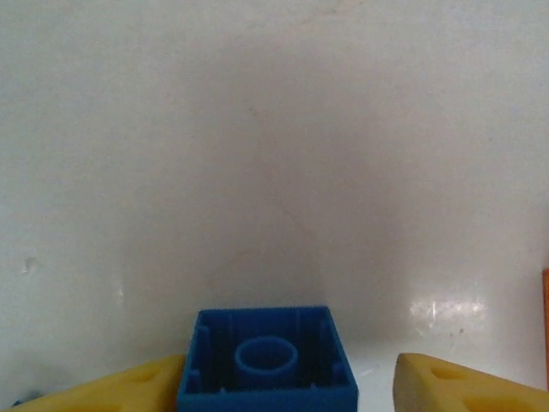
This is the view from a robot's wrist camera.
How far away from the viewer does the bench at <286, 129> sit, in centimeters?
9 cm.

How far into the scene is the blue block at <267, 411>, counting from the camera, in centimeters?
7 cm.

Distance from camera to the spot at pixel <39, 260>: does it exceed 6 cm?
Yes.

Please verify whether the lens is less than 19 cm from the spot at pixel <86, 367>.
Yes.

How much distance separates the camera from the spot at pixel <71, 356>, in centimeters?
10 cm.

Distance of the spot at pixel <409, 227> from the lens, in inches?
4 in.

